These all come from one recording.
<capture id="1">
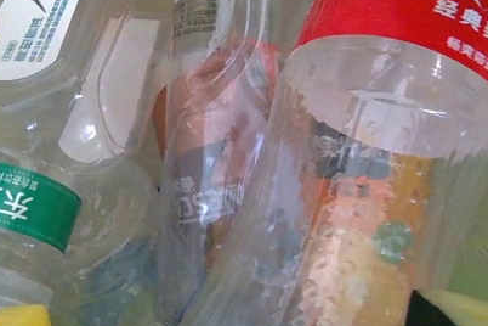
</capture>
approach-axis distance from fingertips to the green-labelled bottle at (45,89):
7 cm
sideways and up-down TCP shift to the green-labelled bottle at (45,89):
6 cm left; 2 cm up
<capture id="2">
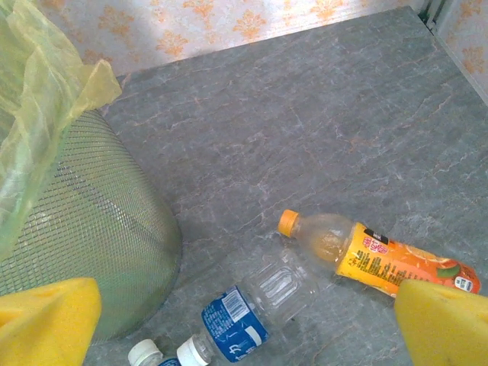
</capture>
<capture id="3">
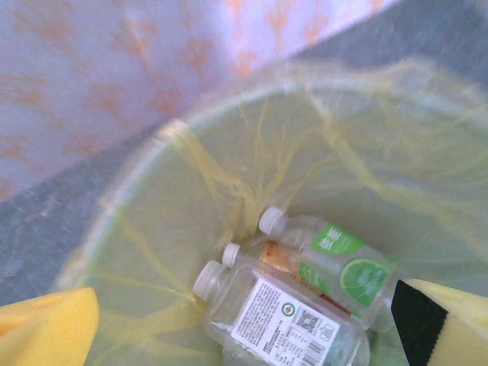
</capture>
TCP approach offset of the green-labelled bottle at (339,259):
16 cm
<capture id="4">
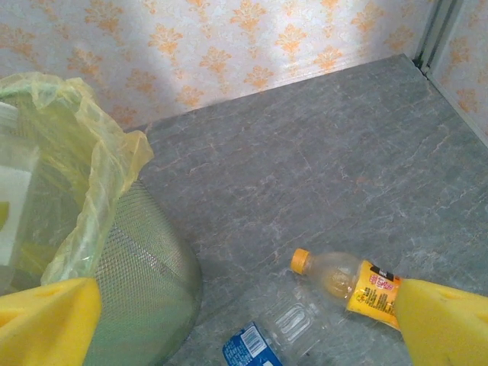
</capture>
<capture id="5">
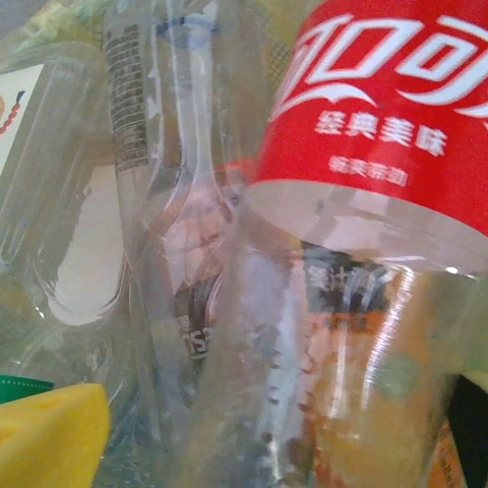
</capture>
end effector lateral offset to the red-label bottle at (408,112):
3 cm right
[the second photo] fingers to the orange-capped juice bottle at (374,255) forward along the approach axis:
17 cm
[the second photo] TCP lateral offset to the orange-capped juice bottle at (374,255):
13 cm right
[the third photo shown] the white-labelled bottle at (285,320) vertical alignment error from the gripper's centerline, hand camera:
17 cm down
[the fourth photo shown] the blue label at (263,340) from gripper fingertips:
27 cm
